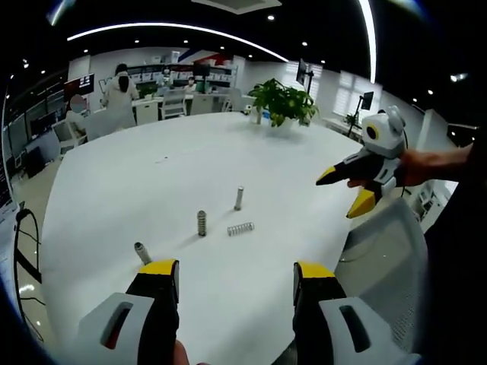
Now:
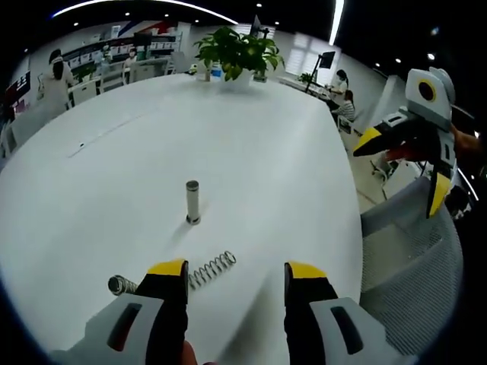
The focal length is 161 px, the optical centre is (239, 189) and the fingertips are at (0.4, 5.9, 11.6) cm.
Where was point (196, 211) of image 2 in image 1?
[239, 204]
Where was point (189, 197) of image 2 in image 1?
[239, 194]
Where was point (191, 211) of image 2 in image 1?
[237, 203]
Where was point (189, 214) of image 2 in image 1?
[235, 205]
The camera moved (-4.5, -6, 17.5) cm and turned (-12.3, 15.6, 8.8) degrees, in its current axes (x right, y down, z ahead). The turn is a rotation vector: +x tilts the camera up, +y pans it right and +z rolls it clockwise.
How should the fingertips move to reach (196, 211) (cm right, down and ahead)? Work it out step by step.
Match in image 1: (239, 204)
Lens distortion: small
Without the rotation = (239, 204) rotated by (12.3, -15.6, -8.8) degrees = (194, 172)
Shift in y = 172 - 211 = -39 px
Pixels from centre = 172 - 189 = -17 px
Depth = (focal length · move down - pixels from centre · move ahead) / shift = (161 · (-6) - (-17) · 17.5) / (-39) = (-966 - (-297.5)) / (-39) = -668.5 / (-39) = 17.1 cm
Right of the camera = (x - centre x) · depth / focal length = (196 - 239) · 17.1 / 161 = -4.6 cm
Down from the camera = (y - centre y) · depth / focal length = (211 - 189) · 17.1 / 161 = 2.3 cm
From the fingertips = (right, down, depth) - fingertips = (-4.6, 2.3, 17.1) - (0.4, 5.9, 11.6) = (-5.0, -3.6, 5.5) cm
If I closed now, would that point be between the fingertips? no
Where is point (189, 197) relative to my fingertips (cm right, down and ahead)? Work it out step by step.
Match in image 1: (239, 194)
Lens distortion: small
Without the rotation = (239, 194) rotated by (12.3, -15.6, -8.8) degrees = (192, 162)
Shift in y = 162 - 197 = -35 px
Pixels from centre = 162 - 189 = -27 px
Depth = (focal length · move down - pixels from centre · move ahead) / shift = (161 · (-6) - (-27) · 17.5) / (-35) = (-966 - (-472.5)) / (-35) = -493.5 / (-35) = 14.1 cm
Right of the camera ≈ -4.6 cm
Down from the camera ≈ 0.7 cm
From the fingertips = (right, down, depth) - fingertips = (-4.6, 0.7, 14.1) - (0.4, 5.9, 11.6) = (-5.0, -5.2, 2.5) cm
If I closed now, would that point be between the fingertips? no
